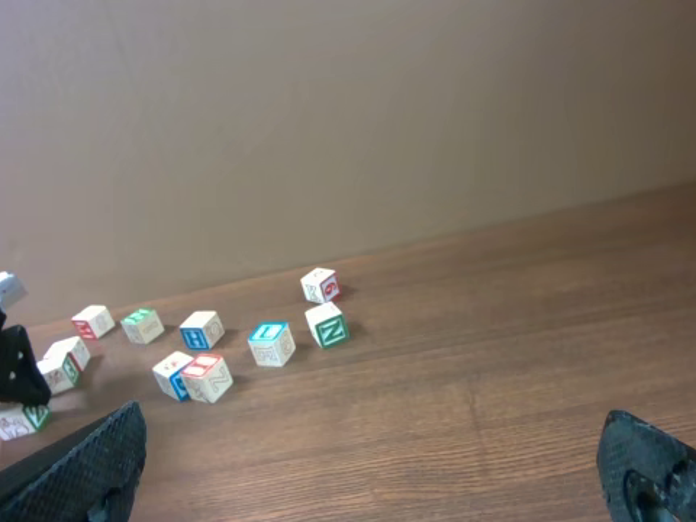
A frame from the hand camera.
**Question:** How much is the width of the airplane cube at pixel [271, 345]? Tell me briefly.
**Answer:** About 4 cm across.

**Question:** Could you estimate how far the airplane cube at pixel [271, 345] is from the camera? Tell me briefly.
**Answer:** Roughly 44 cm from the viewpoint.

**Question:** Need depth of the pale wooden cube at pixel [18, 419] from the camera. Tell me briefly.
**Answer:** 43 cm, roughly.

